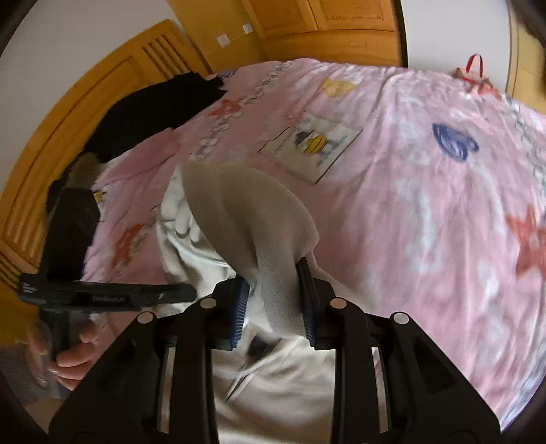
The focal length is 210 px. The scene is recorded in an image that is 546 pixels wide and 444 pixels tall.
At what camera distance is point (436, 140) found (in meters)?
0.314

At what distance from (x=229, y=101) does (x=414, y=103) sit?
0.628 m

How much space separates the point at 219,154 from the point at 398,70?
638mm

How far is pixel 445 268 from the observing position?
8.24 inches

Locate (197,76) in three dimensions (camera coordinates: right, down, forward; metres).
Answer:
(-0.335, -0.602, 0.739)

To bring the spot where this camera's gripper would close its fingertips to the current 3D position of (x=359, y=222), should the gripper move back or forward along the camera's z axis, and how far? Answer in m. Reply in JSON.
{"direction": "forward", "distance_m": 0.166}

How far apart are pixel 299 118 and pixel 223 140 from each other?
216 millimetres

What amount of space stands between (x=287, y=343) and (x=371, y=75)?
71.5cm

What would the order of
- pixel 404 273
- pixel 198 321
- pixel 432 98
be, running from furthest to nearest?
pixel 432 98 → pixel 404 273 → pixel 198 321

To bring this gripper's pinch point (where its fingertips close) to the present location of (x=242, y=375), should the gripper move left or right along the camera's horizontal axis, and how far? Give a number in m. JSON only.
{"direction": "left", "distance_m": 0.044}

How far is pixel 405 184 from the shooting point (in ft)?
0.973

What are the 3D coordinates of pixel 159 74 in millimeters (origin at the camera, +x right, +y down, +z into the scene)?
(-606, -733, 813)

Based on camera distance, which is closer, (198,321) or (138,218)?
(198,321)

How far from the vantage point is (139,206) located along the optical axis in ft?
1.795

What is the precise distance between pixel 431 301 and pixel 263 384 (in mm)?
245

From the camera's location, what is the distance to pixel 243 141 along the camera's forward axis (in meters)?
0.511

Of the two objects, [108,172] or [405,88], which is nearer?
[405,88]

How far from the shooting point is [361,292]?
9.49 inches

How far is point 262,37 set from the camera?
1135 mm

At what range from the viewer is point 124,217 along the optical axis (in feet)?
1.824

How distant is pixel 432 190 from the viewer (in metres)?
0.272

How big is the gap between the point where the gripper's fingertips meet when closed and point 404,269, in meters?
0.207

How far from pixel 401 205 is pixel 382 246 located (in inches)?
3.05

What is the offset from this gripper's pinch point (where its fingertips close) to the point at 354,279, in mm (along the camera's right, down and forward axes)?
(106, 52, 125)

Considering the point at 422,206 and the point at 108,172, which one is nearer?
the point at 422,206

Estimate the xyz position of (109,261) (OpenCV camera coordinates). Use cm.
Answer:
(-49.3, 14.5, 47.7)

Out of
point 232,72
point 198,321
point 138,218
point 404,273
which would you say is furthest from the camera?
point 232,72
